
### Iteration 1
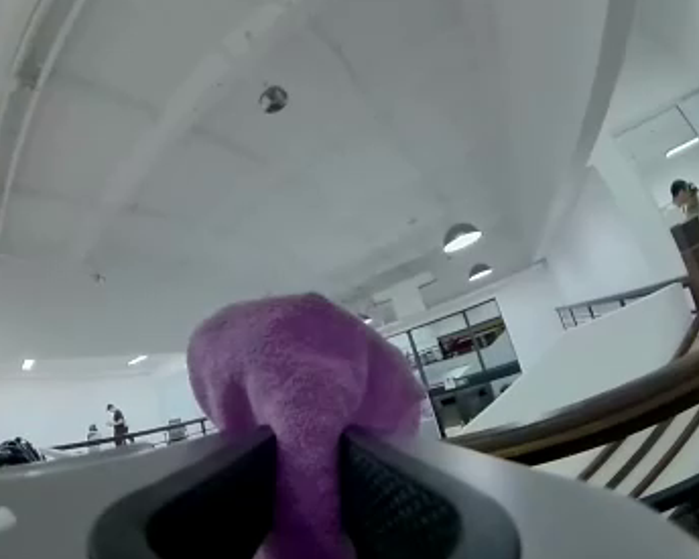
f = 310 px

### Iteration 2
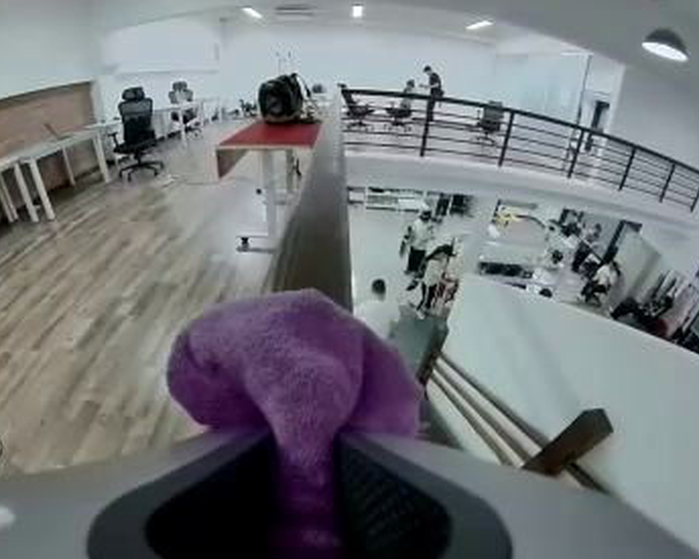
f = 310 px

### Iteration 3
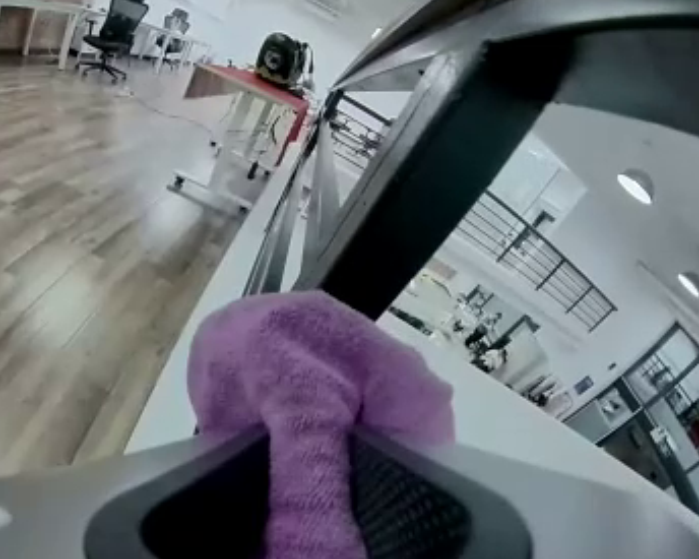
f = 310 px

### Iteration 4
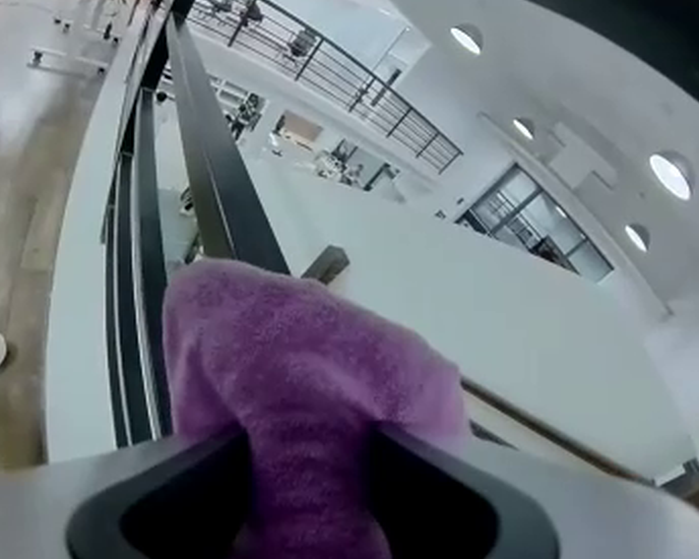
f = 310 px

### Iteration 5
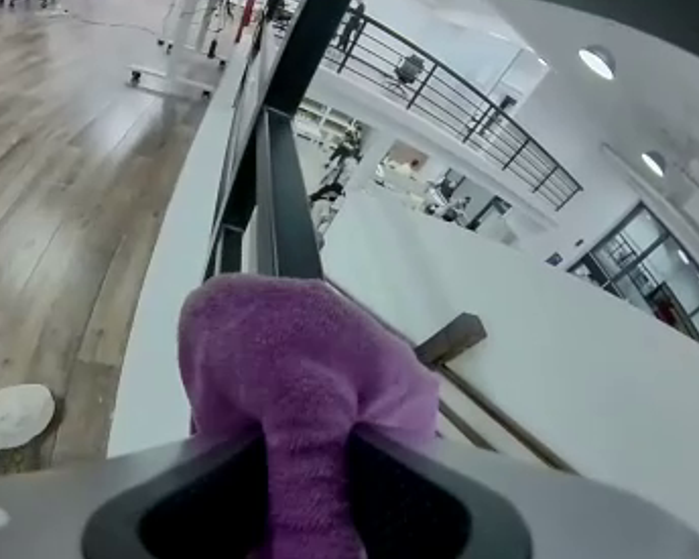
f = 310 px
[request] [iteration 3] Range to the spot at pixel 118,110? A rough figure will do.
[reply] 2.1 m.
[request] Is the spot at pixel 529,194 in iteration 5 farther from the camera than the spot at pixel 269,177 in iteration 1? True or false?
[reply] True.
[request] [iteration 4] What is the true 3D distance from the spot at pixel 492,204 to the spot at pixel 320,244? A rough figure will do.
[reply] 6.7 m.
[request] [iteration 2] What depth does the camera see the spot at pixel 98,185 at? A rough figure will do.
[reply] 3.2 m.
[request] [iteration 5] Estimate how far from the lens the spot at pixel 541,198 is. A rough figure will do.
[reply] 6.5 m.
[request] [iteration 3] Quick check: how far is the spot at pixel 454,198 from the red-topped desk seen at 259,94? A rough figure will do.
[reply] 1.7 m.
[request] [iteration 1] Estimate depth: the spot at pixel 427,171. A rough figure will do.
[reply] 4.4 m.
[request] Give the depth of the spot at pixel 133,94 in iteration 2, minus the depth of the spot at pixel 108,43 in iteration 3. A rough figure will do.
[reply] 0.9 m.
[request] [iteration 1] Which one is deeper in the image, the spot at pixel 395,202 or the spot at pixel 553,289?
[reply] The spot at pixel 553,289.
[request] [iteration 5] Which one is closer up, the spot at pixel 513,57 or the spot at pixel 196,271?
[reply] The spot at pixel 196,271.
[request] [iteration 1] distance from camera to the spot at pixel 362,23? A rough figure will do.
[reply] 2.2 m.
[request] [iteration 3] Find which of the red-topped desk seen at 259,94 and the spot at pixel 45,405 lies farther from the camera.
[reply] The red-topped desk seen at 259,94.
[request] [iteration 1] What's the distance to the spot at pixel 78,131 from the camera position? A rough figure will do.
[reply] 1.9 m.
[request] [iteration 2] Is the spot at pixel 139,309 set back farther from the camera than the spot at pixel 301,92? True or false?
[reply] False.
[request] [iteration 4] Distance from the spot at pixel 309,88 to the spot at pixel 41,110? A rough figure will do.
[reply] 4.8 m.
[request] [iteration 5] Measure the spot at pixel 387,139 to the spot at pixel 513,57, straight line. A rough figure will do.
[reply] 3.3 m.
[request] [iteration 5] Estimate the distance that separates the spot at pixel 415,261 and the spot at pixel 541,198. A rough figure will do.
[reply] 6.1 m.
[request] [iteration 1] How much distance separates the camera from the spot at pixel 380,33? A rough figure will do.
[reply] 2.3 m.
